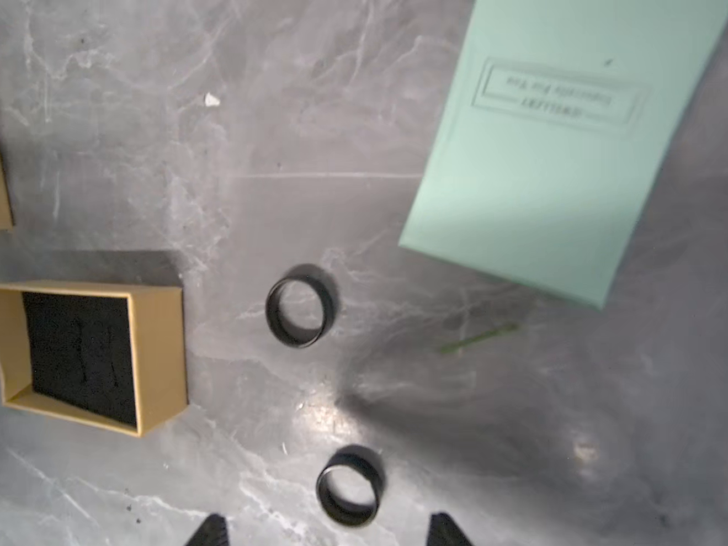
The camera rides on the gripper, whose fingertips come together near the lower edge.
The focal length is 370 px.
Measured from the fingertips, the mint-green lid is 106 millimetres away.
